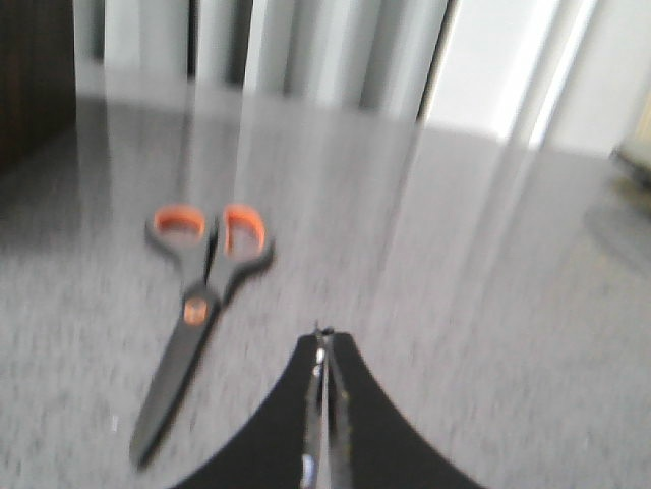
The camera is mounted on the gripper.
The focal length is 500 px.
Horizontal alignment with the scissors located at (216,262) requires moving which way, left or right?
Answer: left
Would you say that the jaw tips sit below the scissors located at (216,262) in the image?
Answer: yes
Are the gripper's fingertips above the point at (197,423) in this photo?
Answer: yes
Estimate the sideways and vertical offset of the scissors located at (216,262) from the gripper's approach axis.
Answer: left by 6.3 centimetres; down by 4.4 centimetres
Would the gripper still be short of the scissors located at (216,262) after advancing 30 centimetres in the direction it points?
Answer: no
